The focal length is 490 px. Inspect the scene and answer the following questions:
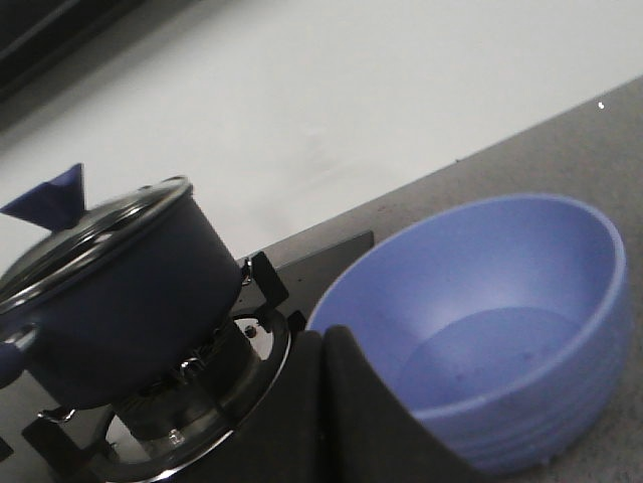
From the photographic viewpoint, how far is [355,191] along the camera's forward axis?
608 millimetres

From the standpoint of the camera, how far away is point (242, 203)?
0.626m

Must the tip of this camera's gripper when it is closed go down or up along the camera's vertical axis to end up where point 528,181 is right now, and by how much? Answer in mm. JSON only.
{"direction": "up", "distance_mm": 76}

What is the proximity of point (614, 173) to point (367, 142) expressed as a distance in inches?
10.66

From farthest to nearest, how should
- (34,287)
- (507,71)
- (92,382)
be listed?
(507,71) → (92,382) → (34,287)

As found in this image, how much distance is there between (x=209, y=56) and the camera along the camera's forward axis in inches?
21.95

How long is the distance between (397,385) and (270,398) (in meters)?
0.210

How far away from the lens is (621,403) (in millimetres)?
218

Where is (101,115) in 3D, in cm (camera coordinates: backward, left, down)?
(-59.3, 26.7, -13.8)

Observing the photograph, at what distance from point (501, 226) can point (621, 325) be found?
10.8 centimetres

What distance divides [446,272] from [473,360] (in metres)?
0.055

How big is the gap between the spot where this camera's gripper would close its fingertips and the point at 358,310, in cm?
17.2

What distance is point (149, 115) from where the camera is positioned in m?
0.589

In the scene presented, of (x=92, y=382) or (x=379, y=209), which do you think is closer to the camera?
(x=92, y=382)

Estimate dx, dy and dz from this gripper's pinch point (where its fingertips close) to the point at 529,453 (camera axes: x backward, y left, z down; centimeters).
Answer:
(-6.3, -7.3, 4.9)

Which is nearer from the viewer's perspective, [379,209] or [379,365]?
[379,365]

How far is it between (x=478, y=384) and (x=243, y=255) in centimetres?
44.5

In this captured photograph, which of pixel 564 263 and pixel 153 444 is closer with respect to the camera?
pixel 564 263

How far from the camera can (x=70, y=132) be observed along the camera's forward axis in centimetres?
60.4

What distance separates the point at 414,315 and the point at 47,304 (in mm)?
214

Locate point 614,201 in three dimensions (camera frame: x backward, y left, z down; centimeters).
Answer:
(-35.1, -20.5, -2.1)

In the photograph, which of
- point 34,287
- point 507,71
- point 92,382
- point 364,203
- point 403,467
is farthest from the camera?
point 364,203

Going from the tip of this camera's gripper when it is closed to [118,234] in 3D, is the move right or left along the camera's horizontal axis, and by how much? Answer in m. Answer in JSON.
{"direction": "left", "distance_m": 0.124}

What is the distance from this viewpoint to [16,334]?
0.288 m

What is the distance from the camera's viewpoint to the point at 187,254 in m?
0.328

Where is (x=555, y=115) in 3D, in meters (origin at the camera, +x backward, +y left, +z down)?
(-0.558, -0.258, -0.130)

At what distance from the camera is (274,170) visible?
23.80 inches
